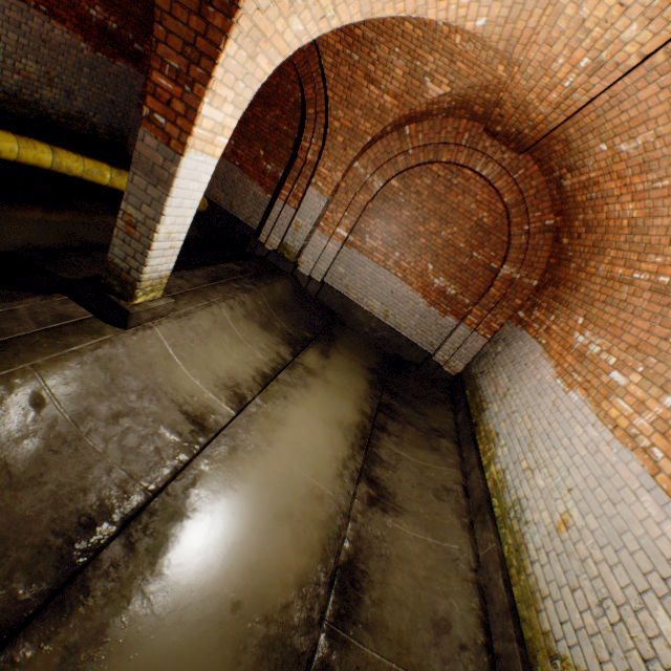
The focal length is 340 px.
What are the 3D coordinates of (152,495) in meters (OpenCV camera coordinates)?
(-1.46, 1.27, 2.67)

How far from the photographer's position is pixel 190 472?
3.13 m

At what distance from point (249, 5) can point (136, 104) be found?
7339 millimetres

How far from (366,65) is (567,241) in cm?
441

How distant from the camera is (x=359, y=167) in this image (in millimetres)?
6844

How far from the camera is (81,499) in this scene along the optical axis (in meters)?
2.38

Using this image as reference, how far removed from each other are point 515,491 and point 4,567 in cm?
441

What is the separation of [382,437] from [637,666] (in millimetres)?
3220

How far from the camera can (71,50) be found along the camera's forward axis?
603 cm

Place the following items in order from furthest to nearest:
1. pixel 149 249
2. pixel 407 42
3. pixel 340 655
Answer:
pixel 407 42 > pixel 149 249 > pixel 340 655

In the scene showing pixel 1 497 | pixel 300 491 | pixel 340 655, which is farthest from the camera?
pixel 300 491

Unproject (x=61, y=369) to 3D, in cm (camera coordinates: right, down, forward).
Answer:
(-225, 28, 275)

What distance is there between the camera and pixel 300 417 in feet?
15.0

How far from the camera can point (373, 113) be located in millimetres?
5934

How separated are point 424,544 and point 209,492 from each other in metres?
2.31

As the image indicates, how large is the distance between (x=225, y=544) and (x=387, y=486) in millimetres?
2091

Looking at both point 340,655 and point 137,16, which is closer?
point 340,655

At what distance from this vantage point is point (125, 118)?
301 inches

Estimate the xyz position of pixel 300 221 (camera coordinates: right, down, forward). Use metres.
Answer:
(-0.76, -2.47, 7.29)

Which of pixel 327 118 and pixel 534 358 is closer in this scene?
pixel 534 358

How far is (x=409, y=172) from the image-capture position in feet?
23.2

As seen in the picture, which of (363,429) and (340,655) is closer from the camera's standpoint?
(340,655)

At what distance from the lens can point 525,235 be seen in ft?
21.6
